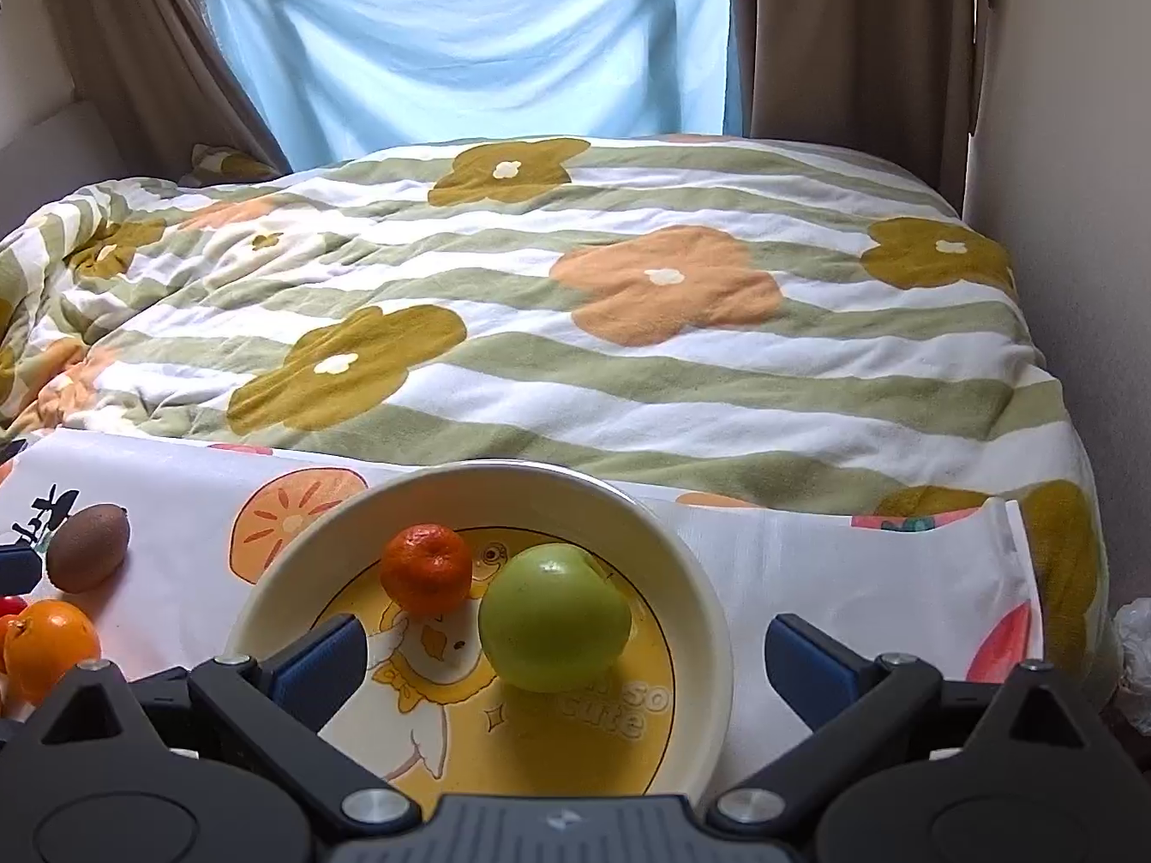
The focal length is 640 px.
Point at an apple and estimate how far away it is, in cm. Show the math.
Position in the image: (554, 625)
Edge pixels: (506, 563), (594, 679)
Span in the image = sqrt((594 - 506)**2 + (679 - 563)**2) = 146 px
Physical span ~ 5.1 cm
Distance from the camera = focal length * physical span / span in the image = 640 * 5.1 / 146 = 22.4 cm
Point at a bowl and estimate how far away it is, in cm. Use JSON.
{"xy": [430, 718], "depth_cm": 23.5}
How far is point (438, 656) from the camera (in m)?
0.26
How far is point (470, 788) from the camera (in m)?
0.21
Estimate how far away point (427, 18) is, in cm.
119.9
